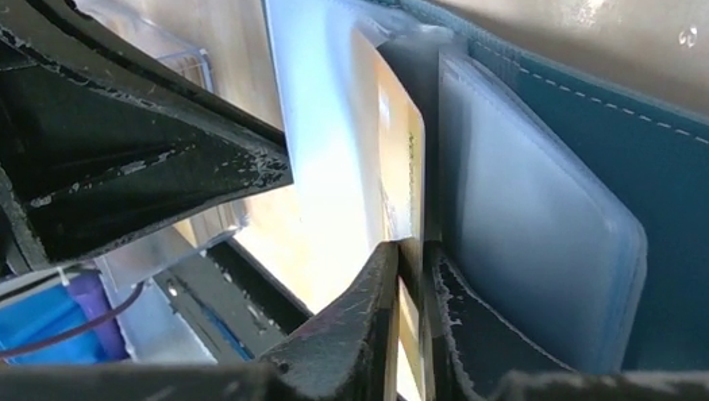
<question>camera to the point at (463, 66) distance pls
Use a full sentence.</question>
<answer>From where the picture was taken, the point at (463, 66) is about 11.7 cm away.</answer>
<question>The point at (320, 111) from the point at (469, 367), distance? Use a full sentence.</question>
<answer>The distance separating the point at (320, 111) and the point at (469, 367) is roughly 11.3 cm.</answer>
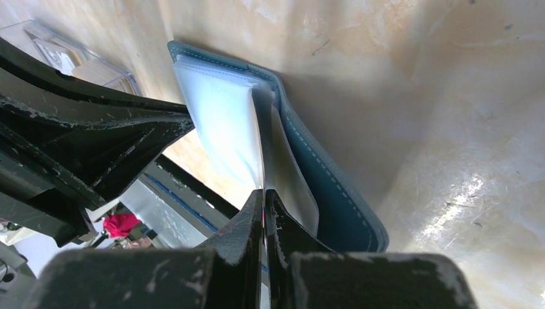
<question>camera to the point at (425, 149) distance pls
Use a full sentence.</question>
<answer>From where the picture was taken, the point at (425, 149) is about 10.3 cm away.</answer>
<question>The point at (344, 168) from the point at (338, 123), distance? Use a full sentence.</question>
<answer>The distance separating the point at (344, 168) and the point at (338, 123) is roughly 2.6 cm.</answer>
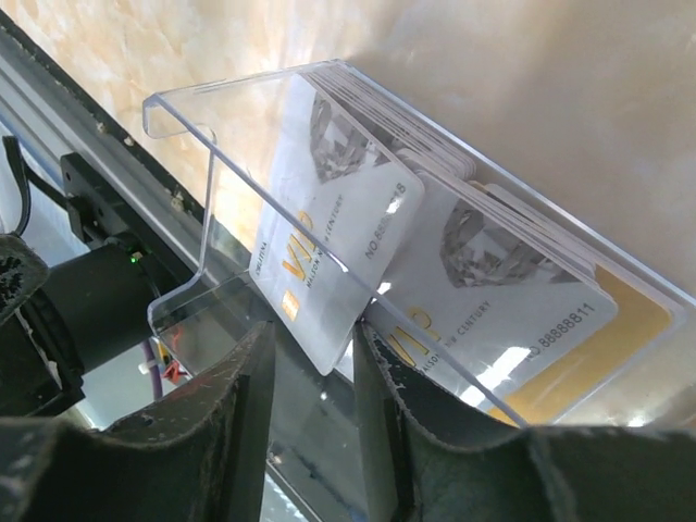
<question>camera to the point at (225, 220) distance pls
Use a full sentence.</question>
<answer>From where the picture was taken, the point at (225, 220) is about 22.1 cm away.</answer>
<question>The point at (225, 220) from the point at (626, 162), distance? Use a full sentence.</question>
<answer>The distance separating the point at (225, 220) and the point at (626, 162) is roughly 16.6 cm.</answer>
